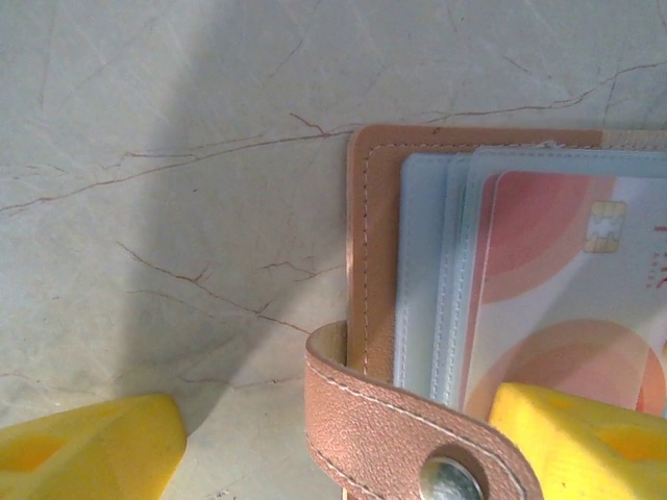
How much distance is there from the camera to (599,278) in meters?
0.08

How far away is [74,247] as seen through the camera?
0.08m

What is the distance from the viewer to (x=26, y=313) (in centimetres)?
7.8

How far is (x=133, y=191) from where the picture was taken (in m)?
0.08

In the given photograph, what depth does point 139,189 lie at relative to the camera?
3.04 inches

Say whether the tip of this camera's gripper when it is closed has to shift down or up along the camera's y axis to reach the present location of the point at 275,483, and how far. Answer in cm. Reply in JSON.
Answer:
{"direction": "down", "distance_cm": 2.1}

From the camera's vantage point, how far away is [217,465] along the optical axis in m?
0.09

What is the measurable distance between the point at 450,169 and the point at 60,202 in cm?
7.3

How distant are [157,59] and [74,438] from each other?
6.7 cm

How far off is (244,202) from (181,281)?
0.02 meters

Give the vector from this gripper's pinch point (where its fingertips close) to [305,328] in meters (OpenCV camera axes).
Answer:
(-0.006, -0.018, -0.003)

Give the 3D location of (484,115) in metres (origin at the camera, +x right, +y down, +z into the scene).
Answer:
(0.033, -0.029, 0.087)

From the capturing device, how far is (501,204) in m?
0.08

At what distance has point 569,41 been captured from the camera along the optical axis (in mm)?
87

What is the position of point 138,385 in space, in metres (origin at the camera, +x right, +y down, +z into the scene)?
(-0.040, 0.028, 0.086)

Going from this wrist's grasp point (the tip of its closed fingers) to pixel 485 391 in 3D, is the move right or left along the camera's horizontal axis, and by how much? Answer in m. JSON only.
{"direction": "right", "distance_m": 0.033}

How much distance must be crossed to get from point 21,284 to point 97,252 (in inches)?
0.60

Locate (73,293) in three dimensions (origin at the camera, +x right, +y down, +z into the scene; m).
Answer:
(-0.050, 0.008, 0.079)

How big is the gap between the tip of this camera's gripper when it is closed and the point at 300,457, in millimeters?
16

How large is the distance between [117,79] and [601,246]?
9.8 cm

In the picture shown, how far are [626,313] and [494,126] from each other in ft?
0.16

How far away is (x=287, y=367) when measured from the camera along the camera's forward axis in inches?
3.58
